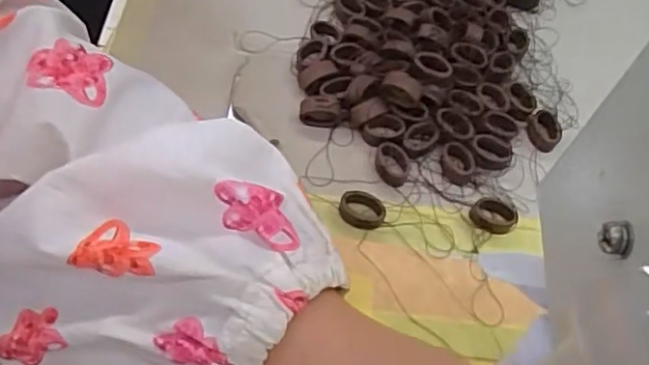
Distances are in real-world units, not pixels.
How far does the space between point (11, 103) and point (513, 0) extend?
0.290 m

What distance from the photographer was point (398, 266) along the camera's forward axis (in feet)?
0.955

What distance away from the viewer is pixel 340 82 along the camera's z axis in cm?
33.1

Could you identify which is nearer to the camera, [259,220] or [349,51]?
[259,220]

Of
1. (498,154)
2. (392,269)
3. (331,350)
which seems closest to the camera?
(331,350)

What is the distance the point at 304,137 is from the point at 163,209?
11.3 centimetres

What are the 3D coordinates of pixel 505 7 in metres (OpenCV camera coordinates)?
(0.109, -0.105, 0.381)

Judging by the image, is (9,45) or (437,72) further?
(437,72)

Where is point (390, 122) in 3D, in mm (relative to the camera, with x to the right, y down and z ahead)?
(34, -31, 324)

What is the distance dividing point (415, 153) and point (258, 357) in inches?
5.72

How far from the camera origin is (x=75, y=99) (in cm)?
23.9

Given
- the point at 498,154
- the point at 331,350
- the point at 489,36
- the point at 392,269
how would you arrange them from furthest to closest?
the point at 489,36 → the point at 498,154 → the point at 392,269 → the point at 331,350

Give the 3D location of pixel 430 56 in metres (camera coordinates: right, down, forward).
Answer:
(0.056, -0.066, 0.334)

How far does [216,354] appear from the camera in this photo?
216mm

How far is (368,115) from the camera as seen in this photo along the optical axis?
12.54 inches

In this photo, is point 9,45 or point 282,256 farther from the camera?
point 9,45

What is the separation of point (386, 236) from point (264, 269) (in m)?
0.094

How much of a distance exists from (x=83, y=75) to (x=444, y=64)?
0.582 feet

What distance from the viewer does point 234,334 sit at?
21.3 centimetres

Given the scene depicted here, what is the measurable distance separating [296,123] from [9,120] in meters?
0.137

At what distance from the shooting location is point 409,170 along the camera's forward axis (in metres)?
0.313

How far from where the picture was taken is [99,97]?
24.4 cm

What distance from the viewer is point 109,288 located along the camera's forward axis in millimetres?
232
